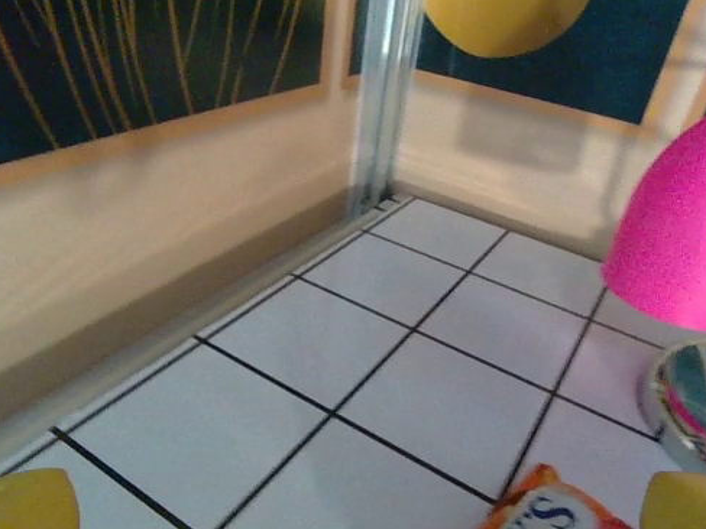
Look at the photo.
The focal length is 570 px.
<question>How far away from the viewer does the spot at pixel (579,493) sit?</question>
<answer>26 cm</answer>
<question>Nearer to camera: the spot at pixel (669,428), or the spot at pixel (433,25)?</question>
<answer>the spot at pixel (669,428)</answer>
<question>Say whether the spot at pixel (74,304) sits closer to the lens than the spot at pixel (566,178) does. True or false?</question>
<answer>true</answer>
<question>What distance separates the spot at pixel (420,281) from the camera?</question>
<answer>45 cm</answer>
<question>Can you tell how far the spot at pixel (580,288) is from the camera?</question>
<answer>47 cm</answer>
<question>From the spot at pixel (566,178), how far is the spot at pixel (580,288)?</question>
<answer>12 cm</answer>
